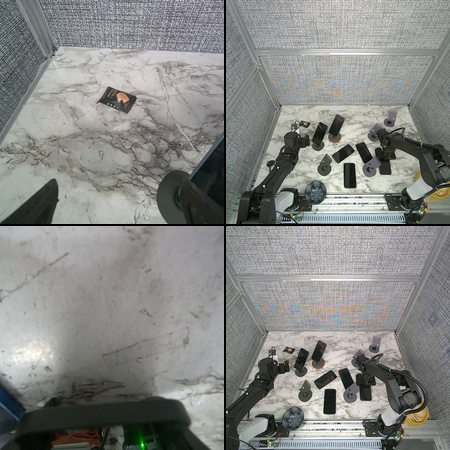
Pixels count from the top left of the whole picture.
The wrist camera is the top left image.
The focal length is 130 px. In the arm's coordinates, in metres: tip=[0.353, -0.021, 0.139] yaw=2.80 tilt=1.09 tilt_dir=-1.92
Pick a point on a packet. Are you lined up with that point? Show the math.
Packet: at (117, 99)
Spot straight below the gripper: (116, 197)
Error right in the picture: about 0.002 m
Error up in the picture: about 0.171 m
Picture right, in the arm's axes = (cos(yaw), sin(yaw)) = (cos(2.80), sin(2.80)) = (-0.942, 0.335)
Picture up, in the arm's axes = (-sin(yaw), cos(yaw)) = (-0.335, -0.942)
Move = error right * picture right + error up * picture up = 0.002 * (-0.942, 0.335) + 0.171 * (-0.335, -0.942) = (-0.059, -0.160) m
Goal = tip + move = (0.353, -0.021) + (-0.059, -0.160) = (0.294, -0.181) m
Length of the move = sqrt((-0.059)^2 + (-0.160)^2) = 0.171 m
Lined up (within 0.02 m)? 0.171 >= 0.02, so no
